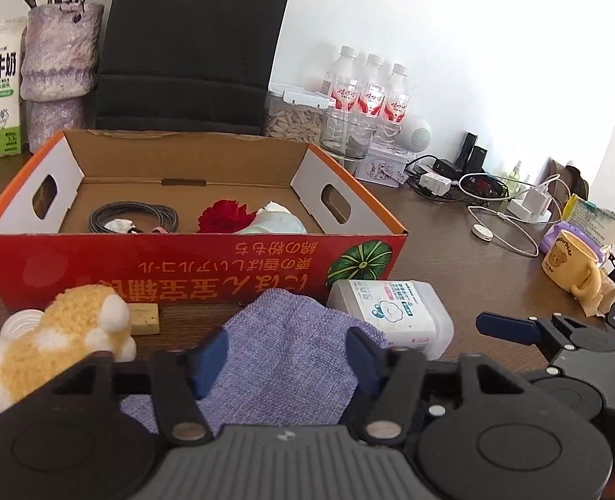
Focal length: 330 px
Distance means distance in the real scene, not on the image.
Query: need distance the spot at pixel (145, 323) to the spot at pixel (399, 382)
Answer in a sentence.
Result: In the real scene, the spot at pixel (145, 323) and the spot at pixel (399, 382) are separated by 180 mm, point to point.
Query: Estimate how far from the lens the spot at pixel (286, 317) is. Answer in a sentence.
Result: Measured from the camera, the spot at pixel (286, 317) is 209 mm away.
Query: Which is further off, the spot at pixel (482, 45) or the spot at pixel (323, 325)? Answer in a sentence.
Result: Of the spot at pixel (482, 45) and the spot at pixel (323, 325), the one farther from the camera is the spot at pixel (482, 45).
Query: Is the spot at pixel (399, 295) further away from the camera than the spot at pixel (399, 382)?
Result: Yep
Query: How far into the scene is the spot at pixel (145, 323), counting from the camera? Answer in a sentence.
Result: In this image, the depth of the spot at pixel (145, 323) is roughly 201 mm.
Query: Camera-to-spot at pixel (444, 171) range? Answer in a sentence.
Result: The spot at pixel (444, 171) sits 739 mm from the camera.
